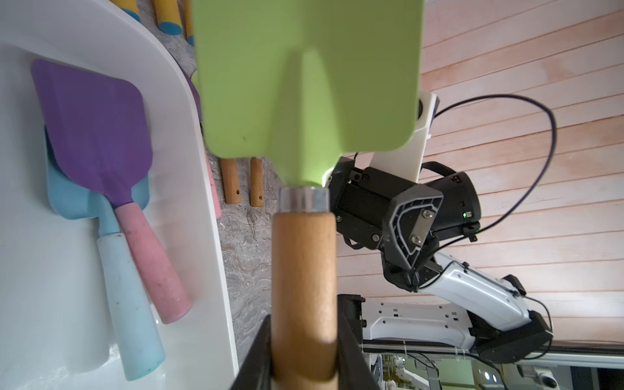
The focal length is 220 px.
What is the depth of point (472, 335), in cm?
38.6
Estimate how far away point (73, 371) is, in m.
0.150
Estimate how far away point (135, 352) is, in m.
0.157
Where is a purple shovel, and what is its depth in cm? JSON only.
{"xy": [92, 104], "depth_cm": 17.0}
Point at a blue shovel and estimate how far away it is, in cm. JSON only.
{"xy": [74, 202], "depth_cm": 15.6}
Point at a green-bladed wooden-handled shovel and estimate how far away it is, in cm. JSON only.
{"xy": [308, 68], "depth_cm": 6.2}
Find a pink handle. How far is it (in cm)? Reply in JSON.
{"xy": [161, 280], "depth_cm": 17.8}
